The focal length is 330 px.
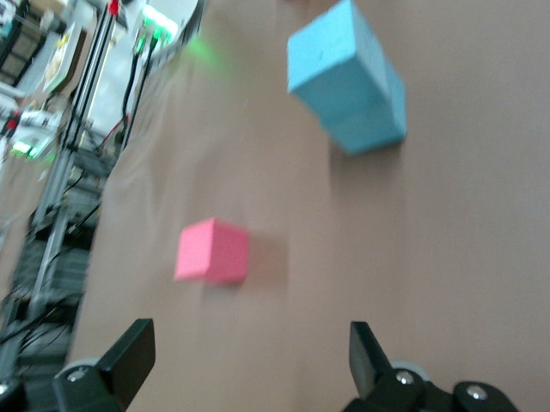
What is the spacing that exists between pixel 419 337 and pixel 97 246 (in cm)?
66.1

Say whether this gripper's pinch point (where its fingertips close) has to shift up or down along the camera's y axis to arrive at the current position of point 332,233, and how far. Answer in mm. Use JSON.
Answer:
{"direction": "up", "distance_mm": 34}

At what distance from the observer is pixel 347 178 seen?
0.345m

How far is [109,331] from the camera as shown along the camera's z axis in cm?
56.3

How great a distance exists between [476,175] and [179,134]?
499 mm

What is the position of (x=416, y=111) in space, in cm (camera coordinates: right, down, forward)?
(13.4, -9.3, 31.8)

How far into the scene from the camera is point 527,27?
0.275 m

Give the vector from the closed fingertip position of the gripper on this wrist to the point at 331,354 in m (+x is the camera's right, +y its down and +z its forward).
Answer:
(0.060, 0.073, 0.134)

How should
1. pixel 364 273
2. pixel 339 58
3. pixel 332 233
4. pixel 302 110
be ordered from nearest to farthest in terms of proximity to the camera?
pixel 339 58
pixel 364 273
pixel 332 233
pixel 302 110

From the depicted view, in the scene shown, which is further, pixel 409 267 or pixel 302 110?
pixel 302 110

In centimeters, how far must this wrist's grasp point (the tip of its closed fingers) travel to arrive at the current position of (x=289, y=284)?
19.0

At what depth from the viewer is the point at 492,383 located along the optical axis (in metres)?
0.220

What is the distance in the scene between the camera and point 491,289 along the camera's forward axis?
0.235m

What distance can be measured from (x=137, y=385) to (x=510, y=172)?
0.279 m

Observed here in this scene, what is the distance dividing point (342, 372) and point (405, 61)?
0.310 m

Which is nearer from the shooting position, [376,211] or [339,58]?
[339,58]

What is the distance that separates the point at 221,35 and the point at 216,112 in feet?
0.603

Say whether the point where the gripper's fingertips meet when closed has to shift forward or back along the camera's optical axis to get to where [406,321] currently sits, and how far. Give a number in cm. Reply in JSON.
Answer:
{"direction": "forward", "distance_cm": 10.2}

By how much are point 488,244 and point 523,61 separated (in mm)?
155

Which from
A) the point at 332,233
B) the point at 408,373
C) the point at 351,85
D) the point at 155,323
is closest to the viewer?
the point at 408,373

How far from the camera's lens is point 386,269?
0.289 metres

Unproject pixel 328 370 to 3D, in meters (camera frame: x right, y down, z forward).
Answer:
(0.046, 0.146, 0.295)

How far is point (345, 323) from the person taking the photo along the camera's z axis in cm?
29.8

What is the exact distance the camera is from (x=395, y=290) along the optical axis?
0.279m

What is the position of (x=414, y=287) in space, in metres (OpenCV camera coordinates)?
(0.112, 0.065, 0.270)

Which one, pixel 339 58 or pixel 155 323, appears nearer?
pixel 339 58

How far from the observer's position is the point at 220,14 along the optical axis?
2.157ft
